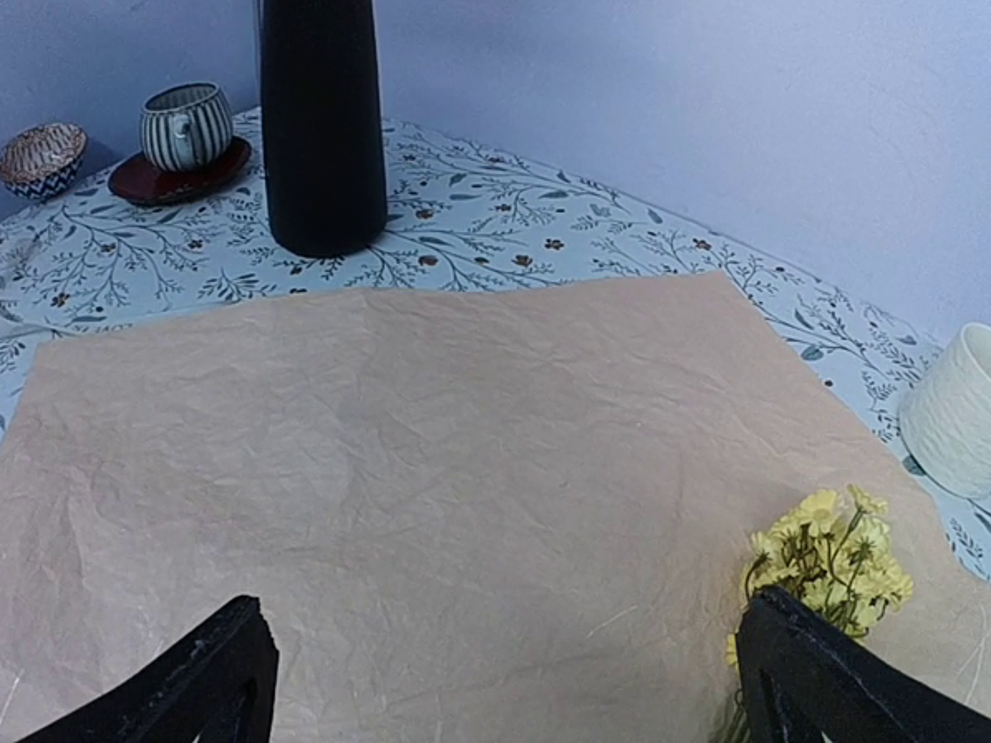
**Question:** On a slide of this picture viewed from its reverse side, which way from the cream mug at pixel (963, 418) is the vase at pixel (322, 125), left or right?
**Answer:** right

**Question:** If the screen darkens row by row starting at the bottom, which of the vase or the cream mug goes dark first?
**Answer:** the cream mug

**Question:** Which way should I push the cream mug to get it closer to the vase: left or right, from the camera's view?
**Answer:** left

**Question:** Reading the picture upward from its lower edge, which comes last, the cream mug or the vase?
**Answer:** the vase

